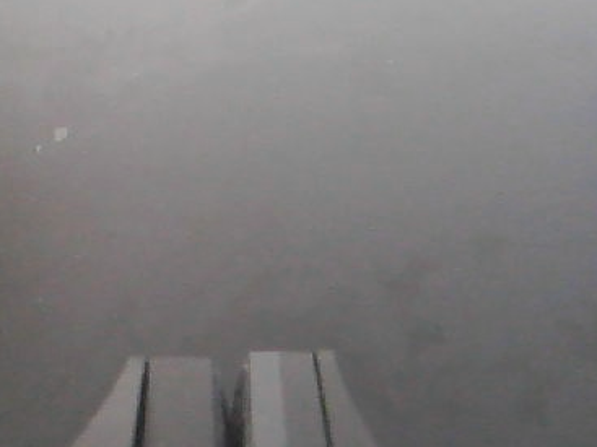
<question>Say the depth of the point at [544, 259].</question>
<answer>Approx. 34.8 cm</answer>
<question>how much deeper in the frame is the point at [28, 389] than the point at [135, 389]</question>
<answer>Approx. 18.4 cm</answer>
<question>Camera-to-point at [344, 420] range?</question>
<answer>Approx. 9.9 cm</answer>
